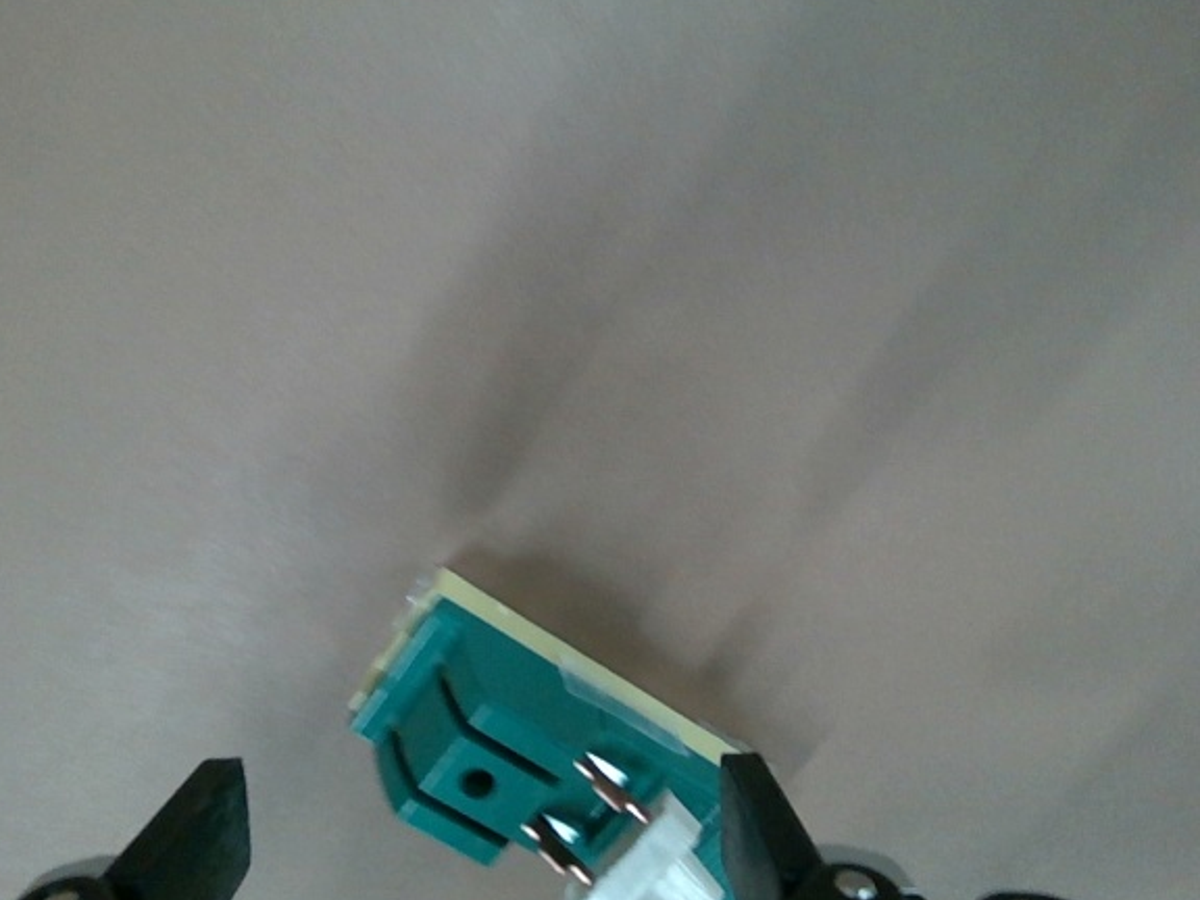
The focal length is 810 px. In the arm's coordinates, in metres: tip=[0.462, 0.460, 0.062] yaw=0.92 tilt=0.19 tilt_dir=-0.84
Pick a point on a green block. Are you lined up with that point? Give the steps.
Green block: pixel (534, 757)
Spot straight below the gripper: (494, 700)
Offset right in the image ≈ 0.009 m
Offset up in the image ≈ -0.015 m
Image right, in the arm's axes = (cos(yaw), sin(yaw)) = (cos(0.92), sin(0.92)) = (0.606, 0.796)
Image up, in the arm's axes = (-sin(yaw), cos(yaw)) = (-0.796, 0.606)
Move = offset right × image right + offset up × image up = 0.009 × (0.606, 0.796) + (-0.015) × (-0.796, 0.606) = (0.017, -0.002) m
Target = tip + move = (0.462, 0.460) + (0.017, -0.002) = (0.479, 0.458) m
Distance to move = √(0.017² + (-0.002)²) = 0.017 m
Lined up (within 0.02 m)? 0.017 < 0.02, so yes
